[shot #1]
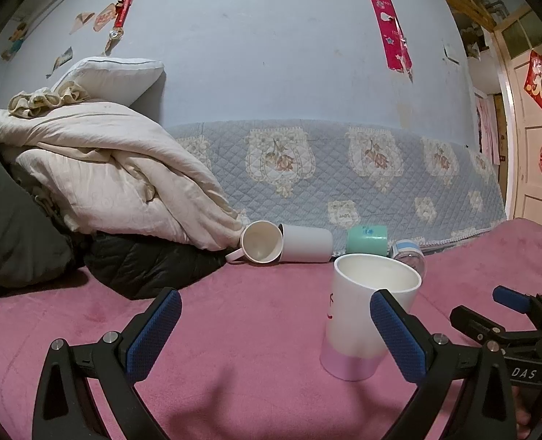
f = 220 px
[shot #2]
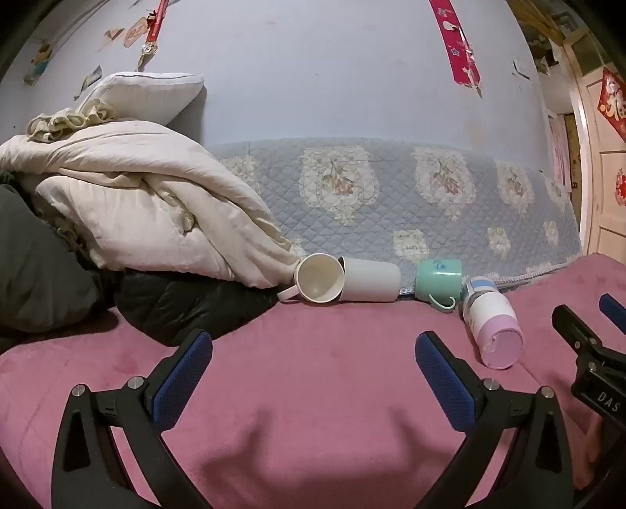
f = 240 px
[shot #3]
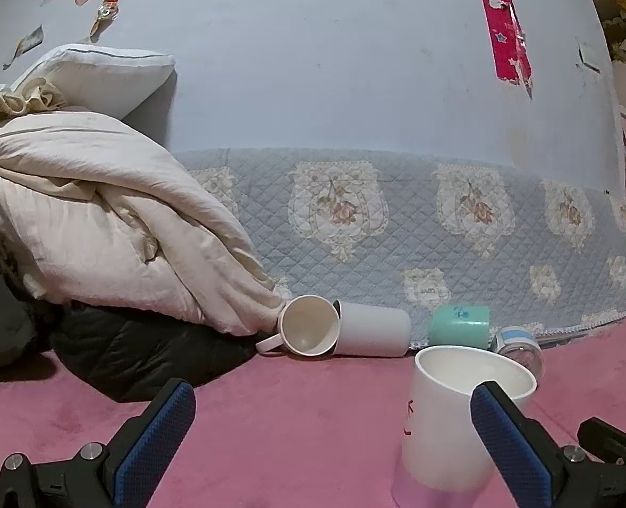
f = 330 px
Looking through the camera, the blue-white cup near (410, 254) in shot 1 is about 36.9 cm away.
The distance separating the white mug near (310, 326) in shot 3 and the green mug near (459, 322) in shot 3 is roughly 21.8 cm.
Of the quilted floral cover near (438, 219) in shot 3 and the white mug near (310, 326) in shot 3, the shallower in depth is the white mug.
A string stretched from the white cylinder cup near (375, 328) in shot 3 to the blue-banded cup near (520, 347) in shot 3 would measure 20.7 cm.
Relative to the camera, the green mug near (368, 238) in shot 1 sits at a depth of 43.8 cm.
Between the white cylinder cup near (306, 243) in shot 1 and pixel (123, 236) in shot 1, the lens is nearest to pixel (123, 236) in shot 1.
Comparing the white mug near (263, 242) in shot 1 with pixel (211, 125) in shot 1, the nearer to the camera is the white mug near (263, 242) in shot 1.
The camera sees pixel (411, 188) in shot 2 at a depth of 54.7 cm.
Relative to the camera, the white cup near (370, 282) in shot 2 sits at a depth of 40.6 cm.
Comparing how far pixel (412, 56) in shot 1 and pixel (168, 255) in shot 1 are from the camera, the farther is pixel (412, 56) in shot 1.
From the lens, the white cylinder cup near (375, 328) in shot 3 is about 43.9 cm away.
